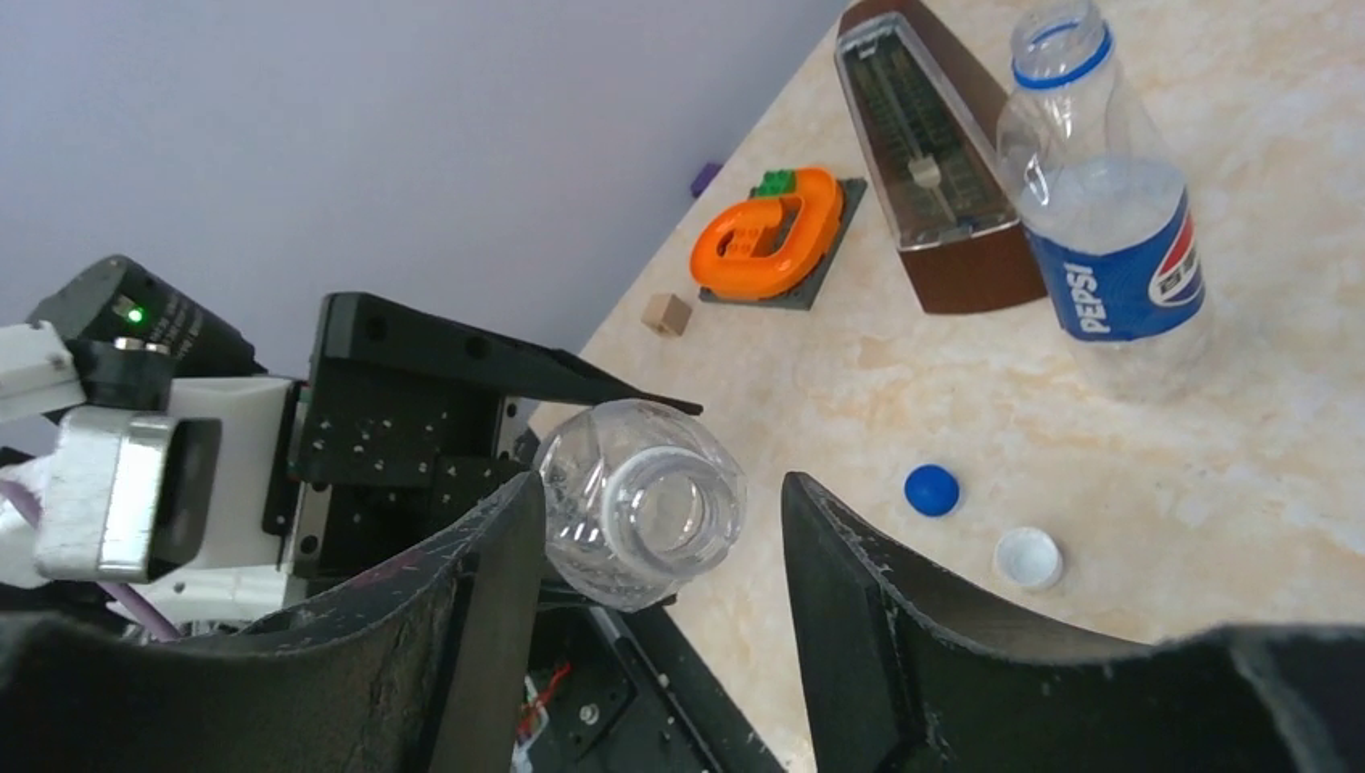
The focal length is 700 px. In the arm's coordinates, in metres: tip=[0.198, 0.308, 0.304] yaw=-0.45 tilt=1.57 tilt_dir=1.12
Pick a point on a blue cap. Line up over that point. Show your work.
Blue cap: at (931, 483)
Where the gripper would land: (1043, 749)
Gap right in the image ≈ -0.014 m
Gap up in the image ≈ 0.144 m
Image right, in the arm's axes = (cos(yaw), sin(yaw)) = (cos(-0.45), sin(-0.45)) = (0.900, -0.435)
Image up, in the arm's axes = (-sin(yaw), cos(yaw)) = (0.435, 0.900)
Move = gap right · image right + gap up · image up = -0.014 · (0.900, -0.435) + 0.144 · (0.435, 0.900) = (0.050, 0.136) m
Target = tip + move = (0.198, 0.308) + (0.050, 0.136) = (0.248, 0.444) m
Length of the move = √(0.050² + 0.136²) = 0.145 m
Already lined up (within 0.02 m)? 0.145 ≥ 0.02, so no
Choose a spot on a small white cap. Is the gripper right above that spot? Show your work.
Small white cap: at (1026, 548)
Where the gripper would land: (1043, 749)
Gap right in the image ≈ 0.024 m (as if seen from straight overhead; perspective puts the point's pixel left of the landing spot)
Gap up in the image ≈ 0.094 m
Image right, in the arm's axes = (cos(yaw), sin(yaw)) = (cos(-0.45), sin(-0.45)) = (0.900, -0.435)
Image up, in the arm's axes = (-sin(yaw), cos(yaw)) = (0.435, 0.900)
Move = gap right · image right + gap up · image up = 0.024 · (0.900, -0.435) + 0.094 · (0.435, 0.900) = (0.062, 0.074) m
Target = tip + move = (0.198, 0.308) + (0.062, 0.074) = (0.260, 0.382) m
Length of the move = √(0.062² + 0.074²) = 0.097 m
Lined up (within 0.02 m)? 0.097 ≥ 0.02, so no
